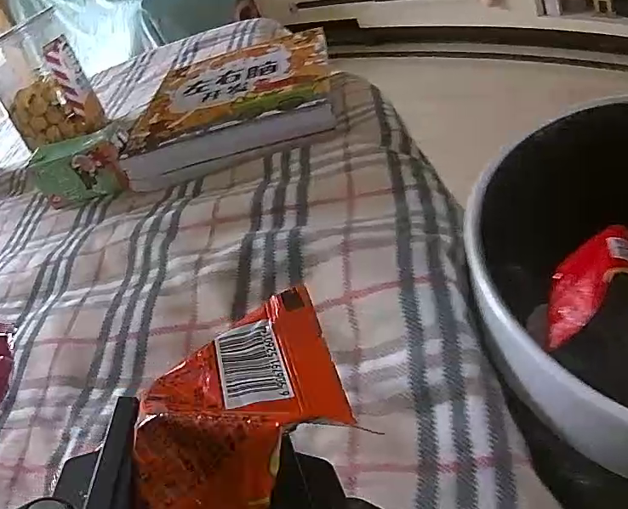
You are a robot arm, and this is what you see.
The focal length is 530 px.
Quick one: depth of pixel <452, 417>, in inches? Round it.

6 inches.

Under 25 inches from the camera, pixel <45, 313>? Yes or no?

Yes.

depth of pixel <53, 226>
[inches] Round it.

15 inches.

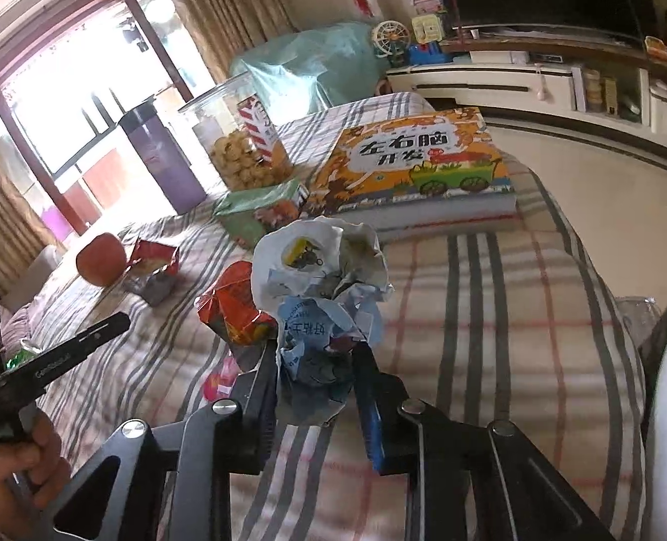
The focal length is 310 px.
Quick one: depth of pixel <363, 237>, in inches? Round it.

4 inches.

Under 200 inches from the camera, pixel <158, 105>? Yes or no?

Yes.

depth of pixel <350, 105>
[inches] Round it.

20 inches.

